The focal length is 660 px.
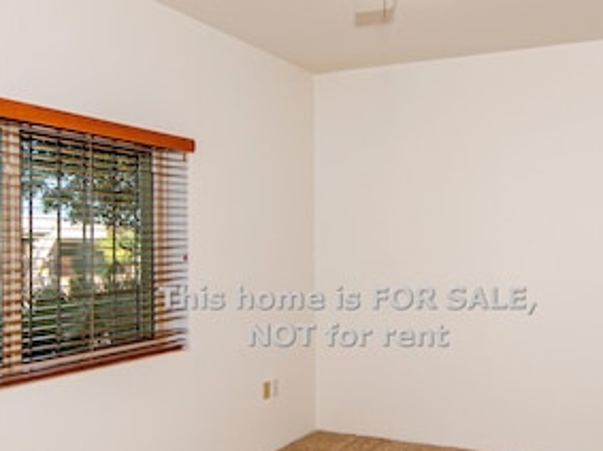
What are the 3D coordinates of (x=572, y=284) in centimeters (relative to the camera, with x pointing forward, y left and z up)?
(394, -165, -36)

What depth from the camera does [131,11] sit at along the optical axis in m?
3.20

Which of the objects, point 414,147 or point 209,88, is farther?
point 414,147

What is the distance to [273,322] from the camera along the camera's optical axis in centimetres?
430

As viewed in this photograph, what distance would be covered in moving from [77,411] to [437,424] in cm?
239

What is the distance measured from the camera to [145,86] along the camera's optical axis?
131 inches

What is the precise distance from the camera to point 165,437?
3409mm

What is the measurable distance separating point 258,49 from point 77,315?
6.68ft

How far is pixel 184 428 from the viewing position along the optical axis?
139 inches

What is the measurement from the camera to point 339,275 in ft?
15.4

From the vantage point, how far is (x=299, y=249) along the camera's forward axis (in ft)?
15.0

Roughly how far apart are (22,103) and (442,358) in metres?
2.95

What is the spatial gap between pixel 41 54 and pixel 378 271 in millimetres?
2587

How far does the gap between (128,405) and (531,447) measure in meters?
2.44

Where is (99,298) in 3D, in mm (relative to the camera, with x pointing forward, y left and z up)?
(3065, 909, -332)

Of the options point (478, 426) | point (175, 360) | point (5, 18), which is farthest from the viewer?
point (478, 426)

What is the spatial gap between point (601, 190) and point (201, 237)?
2.36 metres

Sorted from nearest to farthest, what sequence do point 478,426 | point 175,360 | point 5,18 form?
point 5,18 < point 175,360 < point 478,426

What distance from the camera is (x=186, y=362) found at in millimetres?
3560

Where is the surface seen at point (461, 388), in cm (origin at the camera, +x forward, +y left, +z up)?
(426, -104, -106)

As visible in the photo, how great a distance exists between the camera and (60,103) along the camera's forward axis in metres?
2.88

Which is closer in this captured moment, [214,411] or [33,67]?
[33,67]

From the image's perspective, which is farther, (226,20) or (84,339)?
(226,20)
